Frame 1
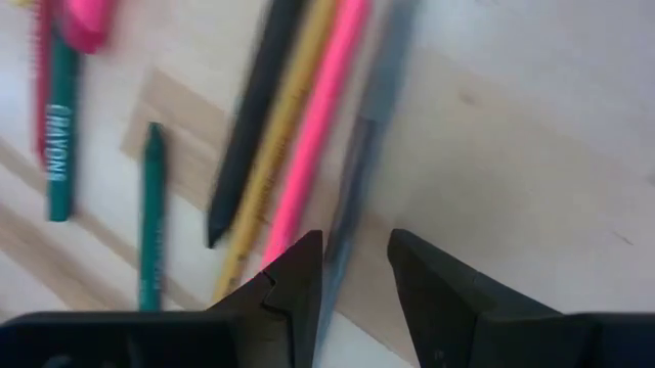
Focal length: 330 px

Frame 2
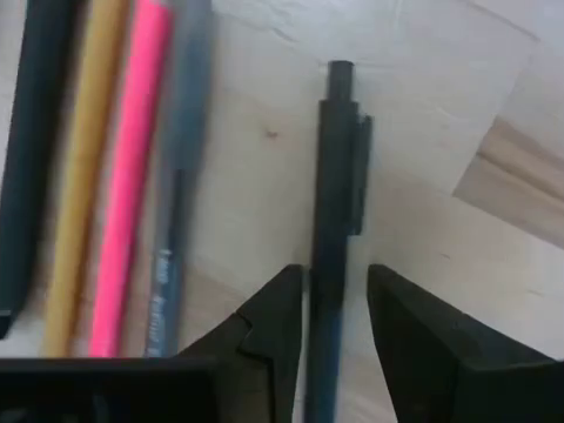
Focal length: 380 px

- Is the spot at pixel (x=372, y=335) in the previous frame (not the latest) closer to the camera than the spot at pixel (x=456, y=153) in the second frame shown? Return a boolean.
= false
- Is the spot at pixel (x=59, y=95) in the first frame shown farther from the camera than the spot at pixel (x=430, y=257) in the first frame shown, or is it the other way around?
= spot at pixel (x=59, y=95) in the first frame shown
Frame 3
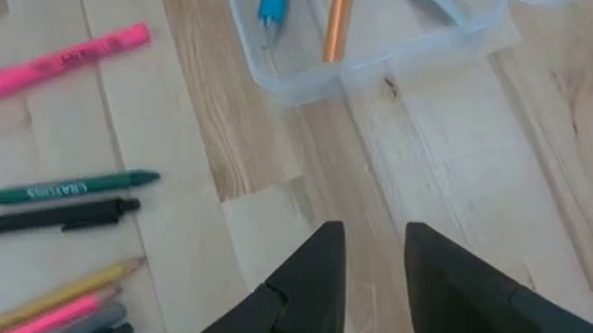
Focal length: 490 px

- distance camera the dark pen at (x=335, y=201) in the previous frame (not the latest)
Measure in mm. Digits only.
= 99
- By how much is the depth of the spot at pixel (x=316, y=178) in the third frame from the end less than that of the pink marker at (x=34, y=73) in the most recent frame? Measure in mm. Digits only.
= 163
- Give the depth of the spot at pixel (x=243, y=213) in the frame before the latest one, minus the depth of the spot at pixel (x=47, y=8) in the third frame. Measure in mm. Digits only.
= -184
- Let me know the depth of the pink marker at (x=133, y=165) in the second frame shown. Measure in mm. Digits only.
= 103
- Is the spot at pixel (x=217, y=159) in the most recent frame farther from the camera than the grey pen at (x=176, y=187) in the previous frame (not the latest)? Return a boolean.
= true
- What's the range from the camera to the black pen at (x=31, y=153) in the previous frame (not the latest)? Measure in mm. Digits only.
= 104
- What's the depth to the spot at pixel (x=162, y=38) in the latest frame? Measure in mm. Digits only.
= 276
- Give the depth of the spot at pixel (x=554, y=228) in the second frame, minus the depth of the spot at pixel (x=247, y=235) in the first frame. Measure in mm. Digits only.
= -21
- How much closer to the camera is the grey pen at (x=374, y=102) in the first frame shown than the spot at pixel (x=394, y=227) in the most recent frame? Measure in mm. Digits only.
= 139
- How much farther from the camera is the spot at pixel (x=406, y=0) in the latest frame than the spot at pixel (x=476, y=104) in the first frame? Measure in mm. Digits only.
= 166
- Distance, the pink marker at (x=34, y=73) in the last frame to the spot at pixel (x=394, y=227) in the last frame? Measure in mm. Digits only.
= 210
